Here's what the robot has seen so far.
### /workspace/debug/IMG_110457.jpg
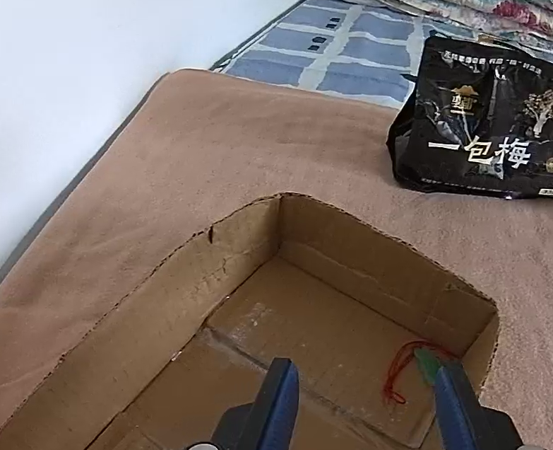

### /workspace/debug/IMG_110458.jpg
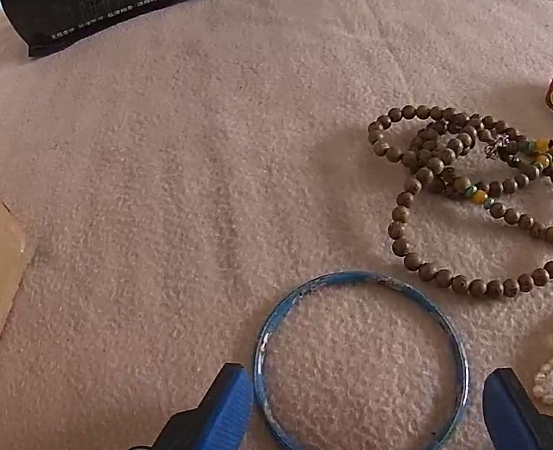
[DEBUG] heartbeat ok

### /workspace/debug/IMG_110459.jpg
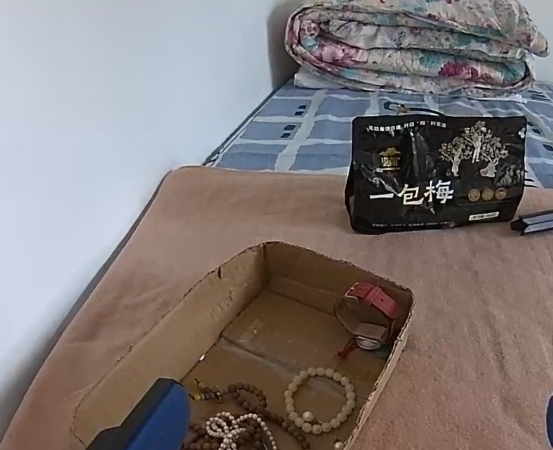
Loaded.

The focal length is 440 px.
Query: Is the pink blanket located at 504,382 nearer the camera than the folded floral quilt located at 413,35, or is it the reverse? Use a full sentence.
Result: For the pink blanket located at 504,382 versus the folded floral quilt located at 413,35, closer to the camera is the pink blanket.
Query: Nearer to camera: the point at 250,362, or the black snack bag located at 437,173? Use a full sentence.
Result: Weighing the point at 250,362 against the black snack bag located at 437,173 for camera distance, the nearer is the point at 250,362.
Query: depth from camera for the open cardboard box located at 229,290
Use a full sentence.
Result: Judging by eye, the open cardboard box located at 229,290 is 40.8 cm from the camera.
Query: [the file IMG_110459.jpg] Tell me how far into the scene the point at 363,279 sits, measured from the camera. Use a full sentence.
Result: The distance between the lens and the point at 363,279 is 37.9 cm.
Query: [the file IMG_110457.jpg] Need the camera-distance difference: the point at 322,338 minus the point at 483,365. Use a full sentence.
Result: Subtracting the depth of the point at 483,365 from that of the point at 322,338 gives 7.1 cm.
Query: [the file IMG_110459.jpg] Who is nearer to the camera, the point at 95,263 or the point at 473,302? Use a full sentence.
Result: Of the point at 473,302 and the point at 95,263, the one nearer the lens is the point at 473,302.
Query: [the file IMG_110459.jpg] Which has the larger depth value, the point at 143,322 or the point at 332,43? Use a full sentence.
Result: Between the point at 332,43 and the point at 143,322, the one that lies farther from the camera is the point at 332,43.
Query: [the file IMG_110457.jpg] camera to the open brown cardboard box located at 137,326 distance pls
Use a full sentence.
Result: The distance between the lens and the open brown cardboard box located at 137,326 is 22.8 cm.
